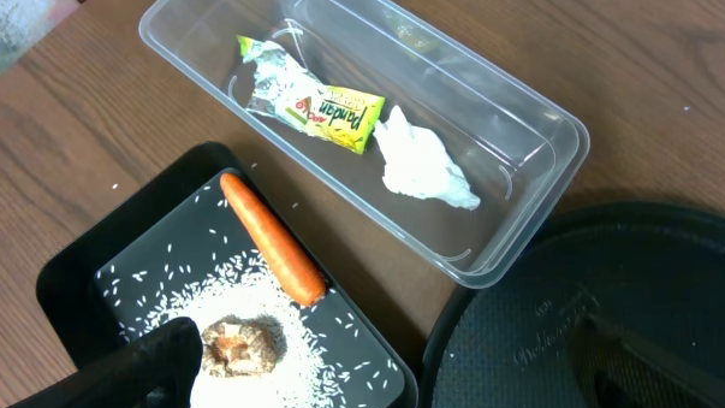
Input: Along the line the hand is pointing, how far ahead of the fingertips does the carrot lie, in centimeters? Just the number.
Output: 18.5
Input: How far should the hand move laterally to line up with the white tissue, in centimeters? Just the number. Use signs: + is right.
Output: +3.2
Input: Is the fingertip distance to the shallow black tray at (84, 317) shorter than 50 cm? (yes/no)
Output: yes
Input: The carrot, left or right of the fingertips, and how much, in centimeters? Just the number. Use signs: + is right.
Output: -7.5
Input: Would moving the gripper 38 cm in its pointing direction leave it still before the white tissue? (yes/no)
Output: no
